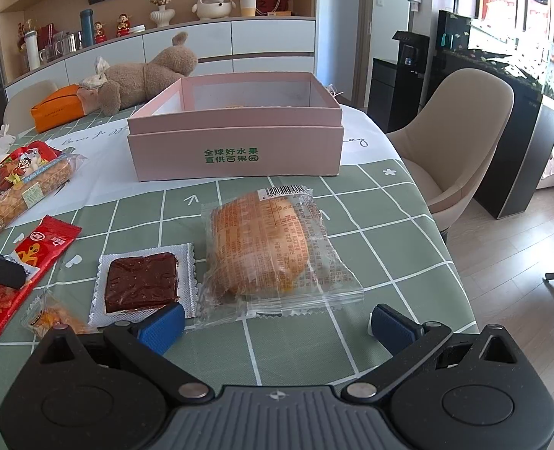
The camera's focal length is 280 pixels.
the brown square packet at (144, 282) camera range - 16.2 centimeters
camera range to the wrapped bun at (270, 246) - 14.0 centimeters
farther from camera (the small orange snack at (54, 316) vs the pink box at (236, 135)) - the pink box
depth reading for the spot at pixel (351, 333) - 14.3 centimeters
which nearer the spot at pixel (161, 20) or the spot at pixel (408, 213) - the spot at pixel (408, 213)
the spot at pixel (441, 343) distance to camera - 7.0 centimeters
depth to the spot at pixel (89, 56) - 94.8 centimeters
